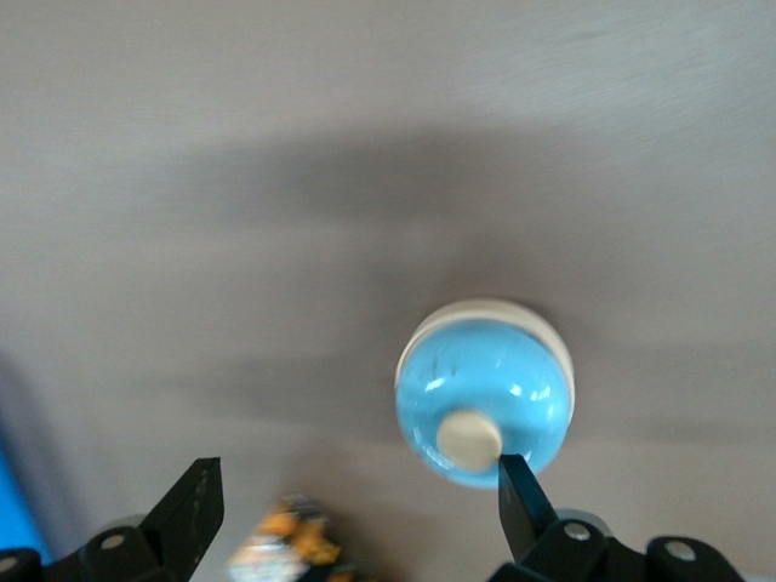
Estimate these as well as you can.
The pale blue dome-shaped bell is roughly 6 centimetres across.
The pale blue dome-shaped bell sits 15 centimetres from the camera.
